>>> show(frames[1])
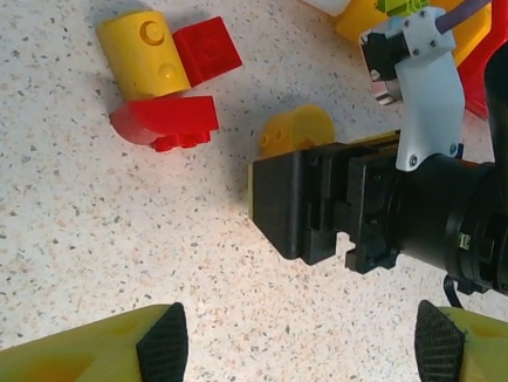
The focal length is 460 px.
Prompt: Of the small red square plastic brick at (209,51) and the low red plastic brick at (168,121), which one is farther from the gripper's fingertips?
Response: The small red square plastic brick

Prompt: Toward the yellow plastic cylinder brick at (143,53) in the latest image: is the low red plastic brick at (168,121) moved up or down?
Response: Up

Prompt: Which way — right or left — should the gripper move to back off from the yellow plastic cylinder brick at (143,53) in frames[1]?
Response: Right

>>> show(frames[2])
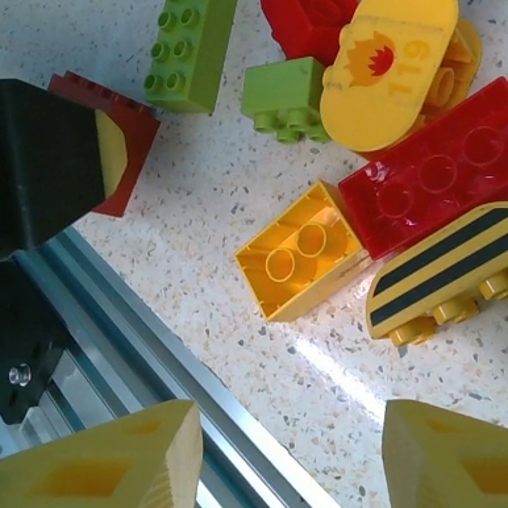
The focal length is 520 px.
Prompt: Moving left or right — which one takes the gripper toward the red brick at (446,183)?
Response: Right

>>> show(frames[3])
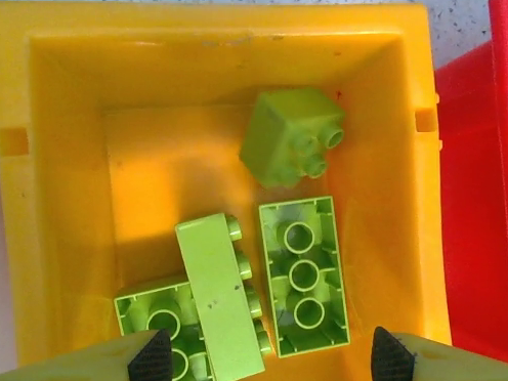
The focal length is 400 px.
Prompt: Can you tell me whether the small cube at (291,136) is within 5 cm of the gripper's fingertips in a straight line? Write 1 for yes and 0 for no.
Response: 0

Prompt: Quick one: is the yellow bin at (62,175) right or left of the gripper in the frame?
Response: Left

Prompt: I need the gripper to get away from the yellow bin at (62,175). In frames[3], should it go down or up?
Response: Down

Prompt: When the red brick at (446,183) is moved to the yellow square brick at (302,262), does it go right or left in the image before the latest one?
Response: Left

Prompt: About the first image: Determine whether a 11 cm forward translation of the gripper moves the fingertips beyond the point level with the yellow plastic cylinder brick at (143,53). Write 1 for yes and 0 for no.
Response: 0

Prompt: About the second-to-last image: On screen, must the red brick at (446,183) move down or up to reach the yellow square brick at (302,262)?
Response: Down

